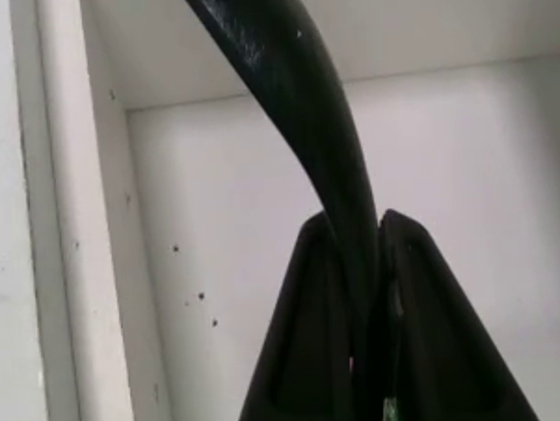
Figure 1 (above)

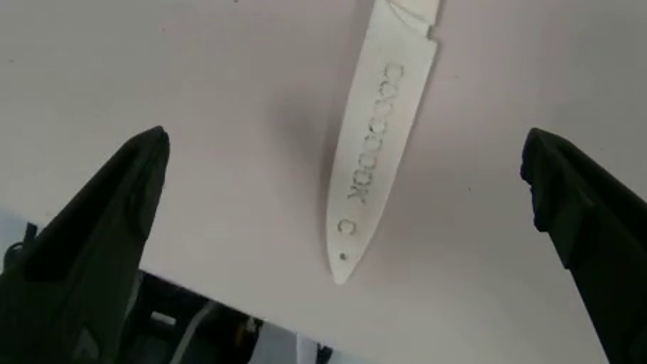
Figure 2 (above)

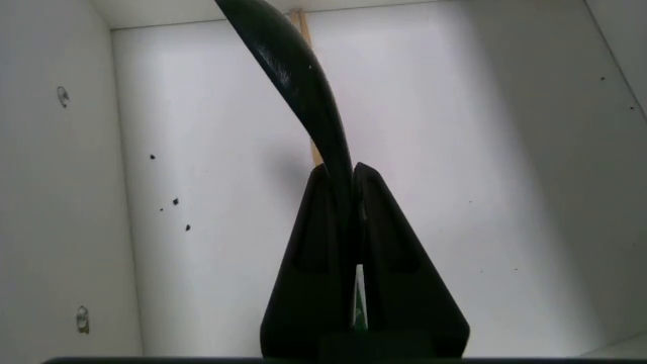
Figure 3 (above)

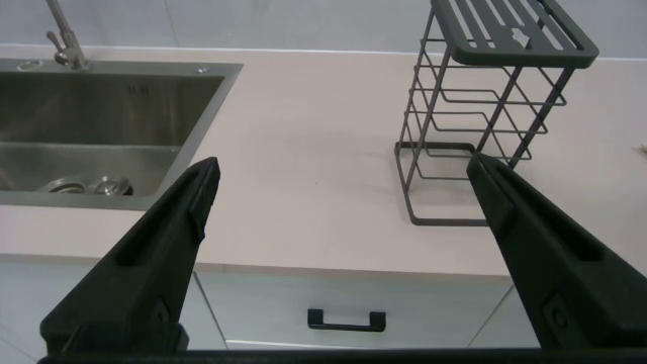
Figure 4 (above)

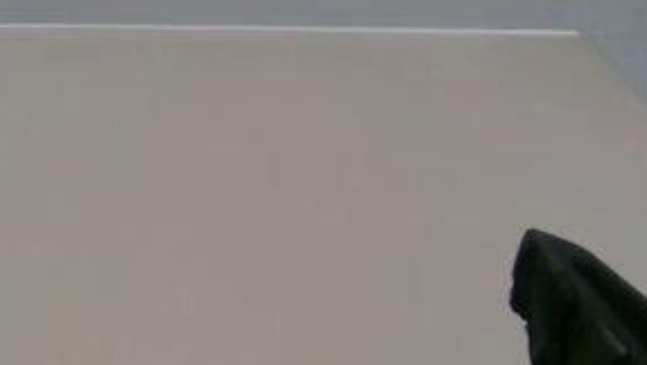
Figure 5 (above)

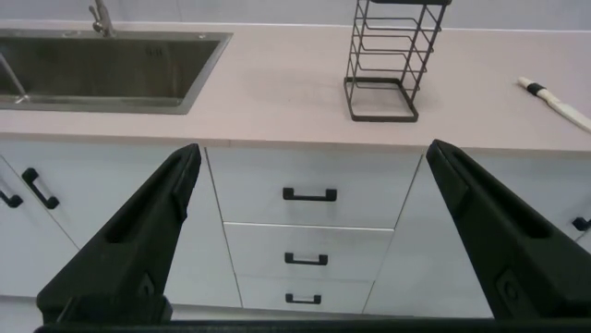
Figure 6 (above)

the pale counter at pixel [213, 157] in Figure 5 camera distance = 54 cm.
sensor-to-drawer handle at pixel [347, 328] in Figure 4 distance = 42 cm.
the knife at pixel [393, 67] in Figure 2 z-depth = 16 cm.
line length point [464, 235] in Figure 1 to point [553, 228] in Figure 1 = 5 cm.
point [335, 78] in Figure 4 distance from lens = 65 cm.
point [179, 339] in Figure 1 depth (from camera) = 32 cm.
